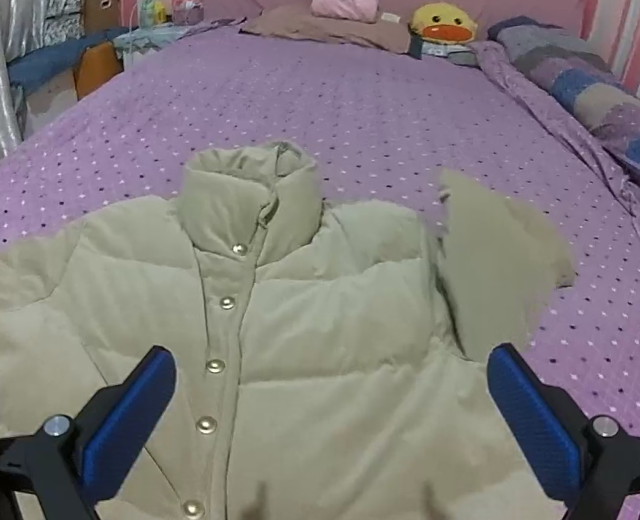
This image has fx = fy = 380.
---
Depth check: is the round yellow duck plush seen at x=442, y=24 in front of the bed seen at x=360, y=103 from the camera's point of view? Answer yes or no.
No
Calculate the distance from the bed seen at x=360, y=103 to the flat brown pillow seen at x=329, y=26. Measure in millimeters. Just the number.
776
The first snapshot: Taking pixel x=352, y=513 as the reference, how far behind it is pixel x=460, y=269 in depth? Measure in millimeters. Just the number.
125
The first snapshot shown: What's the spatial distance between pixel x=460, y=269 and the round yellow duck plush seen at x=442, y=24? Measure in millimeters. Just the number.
1458
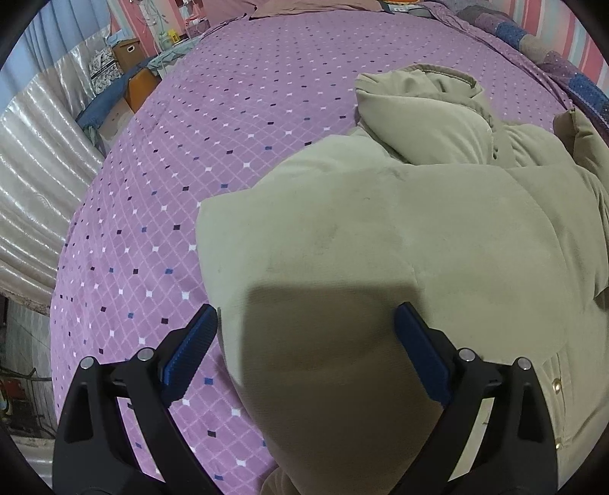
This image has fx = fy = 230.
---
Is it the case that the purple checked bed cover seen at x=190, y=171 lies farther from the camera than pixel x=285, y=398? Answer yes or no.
Yes
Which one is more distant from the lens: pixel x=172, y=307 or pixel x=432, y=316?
pixel x=172, y=307
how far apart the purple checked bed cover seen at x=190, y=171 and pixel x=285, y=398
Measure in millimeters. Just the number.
277
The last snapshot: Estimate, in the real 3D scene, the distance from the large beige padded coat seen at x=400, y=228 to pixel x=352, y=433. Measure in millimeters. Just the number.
117
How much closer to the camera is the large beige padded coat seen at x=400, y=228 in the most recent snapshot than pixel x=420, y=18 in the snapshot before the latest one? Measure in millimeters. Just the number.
1243
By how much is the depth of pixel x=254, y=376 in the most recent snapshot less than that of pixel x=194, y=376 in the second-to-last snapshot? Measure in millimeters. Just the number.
191
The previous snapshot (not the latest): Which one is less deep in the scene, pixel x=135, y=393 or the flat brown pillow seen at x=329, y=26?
pixel x=135, y=393
